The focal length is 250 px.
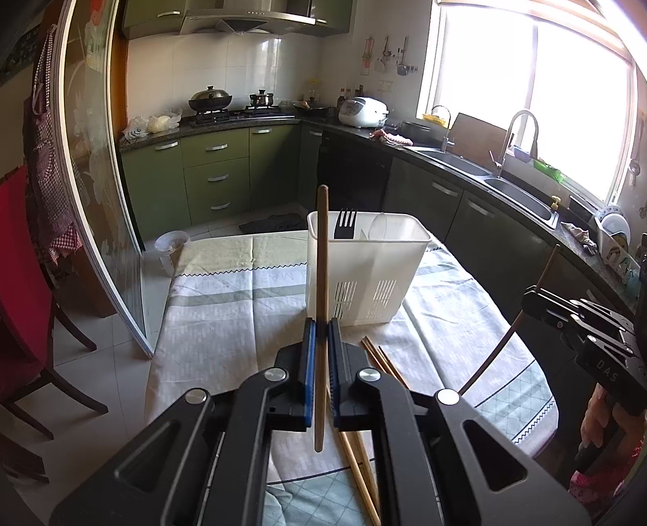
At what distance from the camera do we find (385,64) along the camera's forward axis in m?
1.44

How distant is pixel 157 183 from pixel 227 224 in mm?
652

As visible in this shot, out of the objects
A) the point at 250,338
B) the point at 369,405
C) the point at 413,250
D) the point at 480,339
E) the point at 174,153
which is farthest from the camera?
the point at 174,153

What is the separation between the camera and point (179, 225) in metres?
1.59

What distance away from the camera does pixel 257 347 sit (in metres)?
0.32

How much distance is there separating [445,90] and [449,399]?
1.93 m

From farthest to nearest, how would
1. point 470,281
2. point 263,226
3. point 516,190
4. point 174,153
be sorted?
1. point 263,226
2. point 174,153
3. point 516,190
4. point 470,281

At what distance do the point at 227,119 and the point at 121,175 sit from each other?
0.82 meters

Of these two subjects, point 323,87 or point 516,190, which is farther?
point 323,87

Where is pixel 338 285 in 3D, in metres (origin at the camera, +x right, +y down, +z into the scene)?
(0.019, 0.027, 0.305)

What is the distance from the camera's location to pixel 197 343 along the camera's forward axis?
1.026ft

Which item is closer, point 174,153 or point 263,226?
point 174,153

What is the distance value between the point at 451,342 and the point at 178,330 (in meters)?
0.42

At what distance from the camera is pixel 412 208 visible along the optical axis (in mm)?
1134

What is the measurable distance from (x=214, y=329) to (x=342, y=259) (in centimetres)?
21.6

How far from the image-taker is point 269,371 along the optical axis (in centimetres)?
8.0

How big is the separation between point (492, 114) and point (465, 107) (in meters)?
0.21

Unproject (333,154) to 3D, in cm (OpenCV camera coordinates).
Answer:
(6.1, -67.7, 147.8)

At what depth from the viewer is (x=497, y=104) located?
1.04 metres

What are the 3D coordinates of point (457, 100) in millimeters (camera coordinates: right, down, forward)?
(906, -1090, 1261)

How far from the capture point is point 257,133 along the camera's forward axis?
5.012ft

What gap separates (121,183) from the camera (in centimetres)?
117.1
